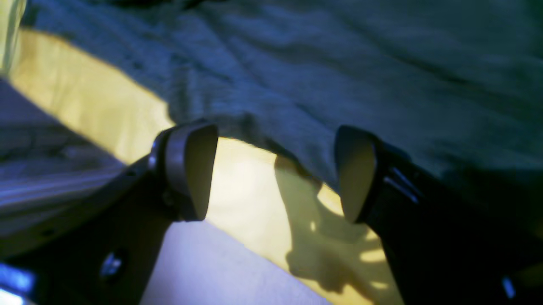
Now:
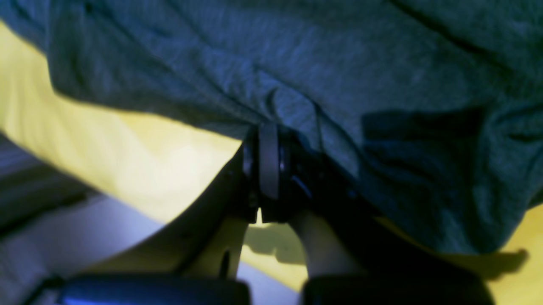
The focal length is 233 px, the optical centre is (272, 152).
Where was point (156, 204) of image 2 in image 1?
[212, 220]
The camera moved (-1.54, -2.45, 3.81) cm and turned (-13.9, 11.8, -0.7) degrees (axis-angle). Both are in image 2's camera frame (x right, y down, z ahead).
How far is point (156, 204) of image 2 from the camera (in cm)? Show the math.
Match in image 1: (212, 220)
Lens distortion: small
With the camera's turn undone = (212, 220) rotated by (13.9, -11.8, 0.7) degrees = (160, 163)
Disparity in y = 163 − 204 = -41 px
Pixels from centre = 163 − 152 = 11 px
Depth = (focal length × move down − pixels from centre × move ahead) ÷ disparity = (233 × (-2.45) − 11 × 3.81) ÷ (-41) = (-570.85 − 41.91) ÷ (-41) = -612.76 ÷ (-41) = 14.9 cm
